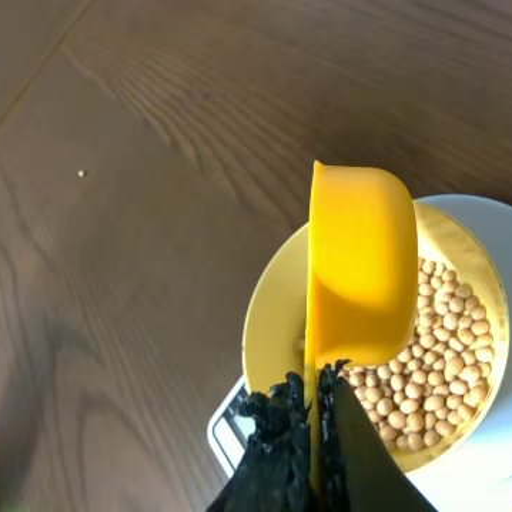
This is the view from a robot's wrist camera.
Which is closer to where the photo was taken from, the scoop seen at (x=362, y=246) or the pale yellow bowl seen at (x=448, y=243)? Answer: The scoop is closest.
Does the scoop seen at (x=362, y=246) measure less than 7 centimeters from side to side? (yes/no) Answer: Yes.
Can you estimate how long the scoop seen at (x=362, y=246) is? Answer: Probably 6.1 centimeters.
